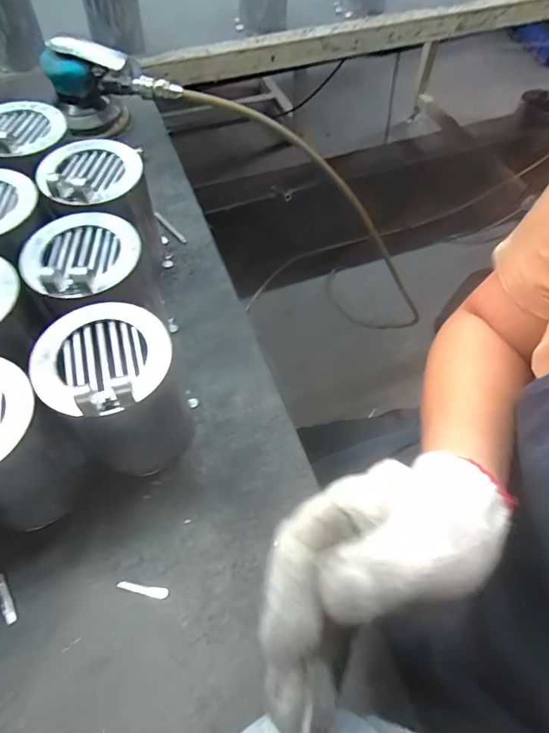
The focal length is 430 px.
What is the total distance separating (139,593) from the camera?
0.303 metres

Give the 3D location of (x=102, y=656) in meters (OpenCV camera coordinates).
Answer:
(-0.118, 0.199, 0.285)

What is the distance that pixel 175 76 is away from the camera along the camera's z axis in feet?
2.309

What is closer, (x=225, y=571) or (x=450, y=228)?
(x=225, y=571)

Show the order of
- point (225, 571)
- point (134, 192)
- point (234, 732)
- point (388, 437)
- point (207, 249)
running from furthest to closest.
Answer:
point (388, 437) > point (207, 249) > point (134, 192) > point (225, 571) > point (234, 732)

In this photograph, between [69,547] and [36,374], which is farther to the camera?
[69,547]

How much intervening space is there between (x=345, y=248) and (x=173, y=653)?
1351mm

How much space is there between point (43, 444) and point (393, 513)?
0.899ft

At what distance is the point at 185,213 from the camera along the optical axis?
0.525 meters

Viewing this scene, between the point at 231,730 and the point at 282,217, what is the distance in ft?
4.496

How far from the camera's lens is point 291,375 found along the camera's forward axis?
1.271 m

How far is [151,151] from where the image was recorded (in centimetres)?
56.6

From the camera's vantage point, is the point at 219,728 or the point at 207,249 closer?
the point at 219,728

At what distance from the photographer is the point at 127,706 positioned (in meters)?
0.270

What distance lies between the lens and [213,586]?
1.007ft

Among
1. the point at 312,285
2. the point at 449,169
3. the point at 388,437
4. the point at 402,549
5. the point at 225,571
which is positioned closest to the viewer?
the point at 402,549

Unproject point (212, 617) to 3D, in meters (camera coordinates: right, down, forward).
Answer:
(-0.044, 0.177, 0.295)

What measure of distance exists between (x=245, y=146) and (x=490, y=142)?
2.955 ft

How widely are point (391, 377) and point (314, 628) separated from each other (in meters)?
1.173

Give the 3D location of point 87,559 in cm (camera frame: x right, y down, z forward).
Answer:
(-14.0, 14.5, 31.5)

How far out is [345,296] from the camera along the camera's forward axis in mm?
1398

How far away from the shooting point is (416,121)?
1633mm

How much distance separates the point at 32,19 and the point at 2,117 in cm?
32.4
